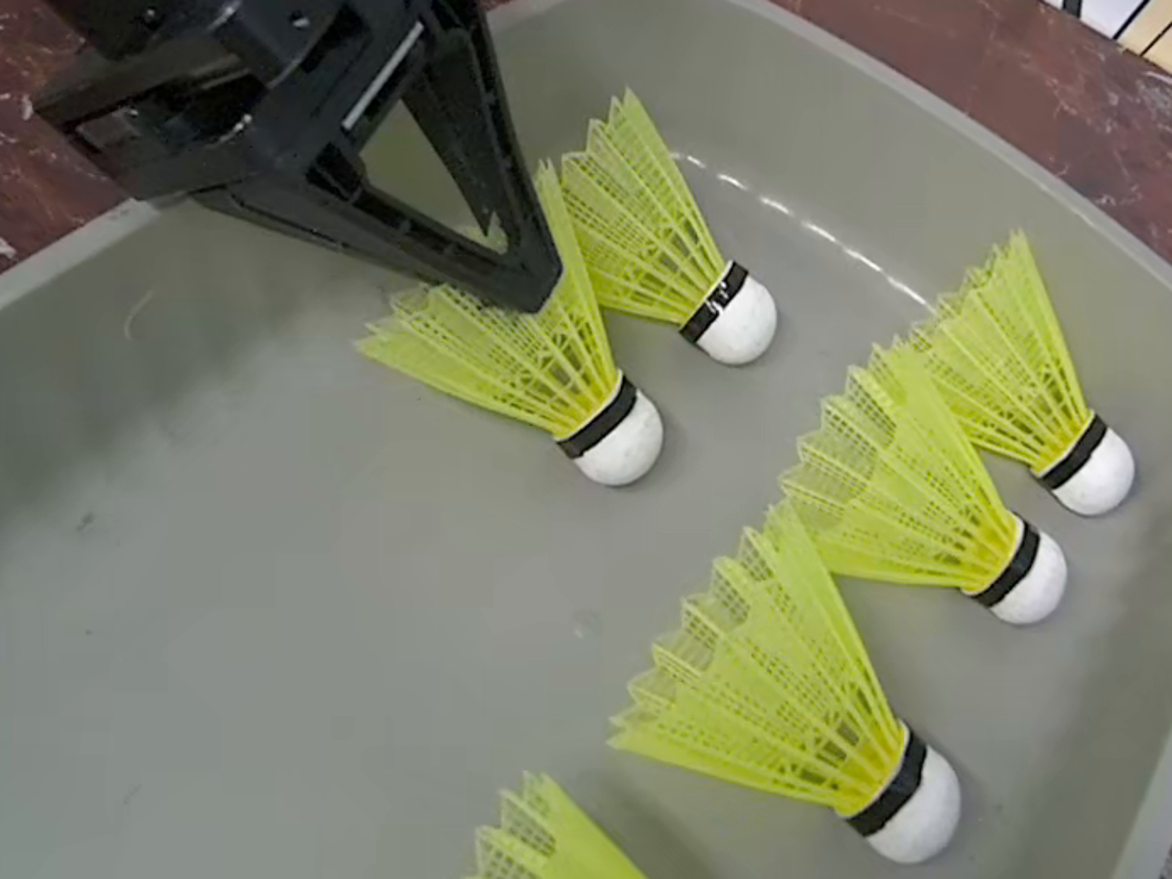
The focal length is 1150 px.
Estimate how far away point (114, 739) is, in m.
0.254
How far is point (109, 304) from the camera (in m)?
0.264
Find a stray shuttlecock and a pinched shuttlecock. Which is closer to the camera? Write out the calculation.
Stray shuttlecock: at (533, 365), depth ≈ 30.2 cm
Pinched shuttlecock: at (657, 260), depth ≈ 33.4 cm
Comparison: 30.2 < 33.4
Closer: stray shuttlecock
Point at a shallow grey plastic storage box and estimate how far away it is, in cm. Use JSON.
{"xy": [36, 698], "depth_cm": 25.4}
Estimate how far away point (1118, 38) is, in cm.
57.5
